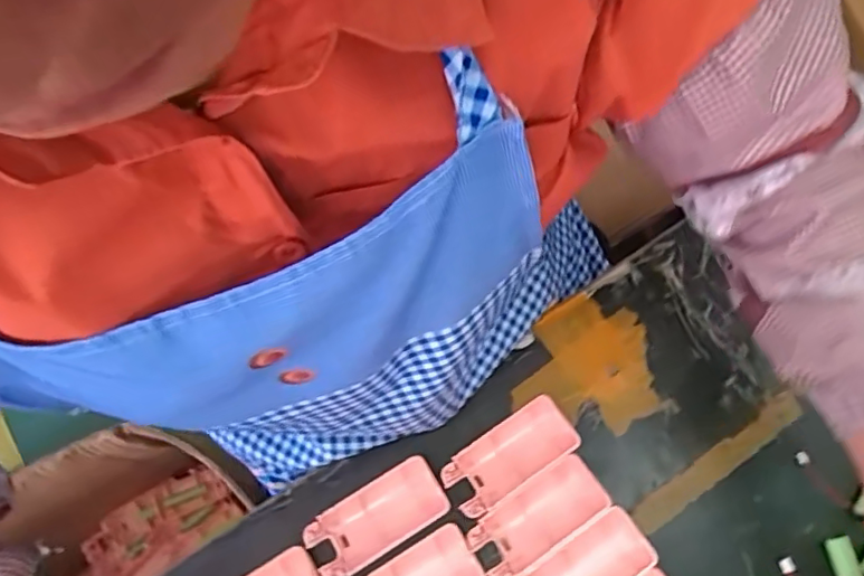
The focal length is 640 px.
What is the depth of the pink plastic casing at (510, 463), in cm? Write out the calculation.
Opposite edges: (444, 486), (559, 409)
Real span: about 9.5 cm
Span in pixels = sqrt((559 - 444)^2 + (486 - 409)^2) = 138 px
Depth = focal length * real span / span in pixels = 640 * 9.5 / 138 = 44.1 cm
